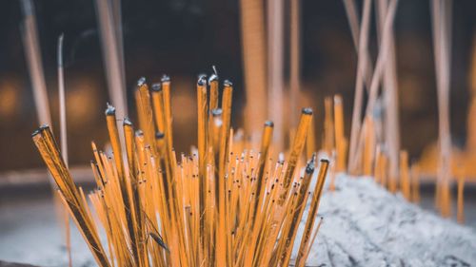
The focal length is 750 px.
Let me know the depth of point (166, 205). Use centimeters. Roughly 43.9 cm.
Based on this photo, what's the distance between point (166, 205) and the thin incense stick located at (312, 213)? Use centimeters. Around 8.7 cm, point to point.
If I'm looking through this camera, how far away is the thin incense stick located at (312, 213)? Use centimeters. Approximately 44.4 cm.
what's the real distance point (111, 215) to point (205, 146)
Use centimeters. Around 7.5 cm.
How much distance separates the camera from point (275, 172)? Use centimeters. The camera is 46.7 cm from point (275, 172).
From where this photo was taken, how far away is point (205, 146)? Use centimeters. It's about 43.5 cm away.
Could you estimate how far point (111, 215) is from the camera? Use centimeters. The camera is 45.8 cm from point (111, 215).
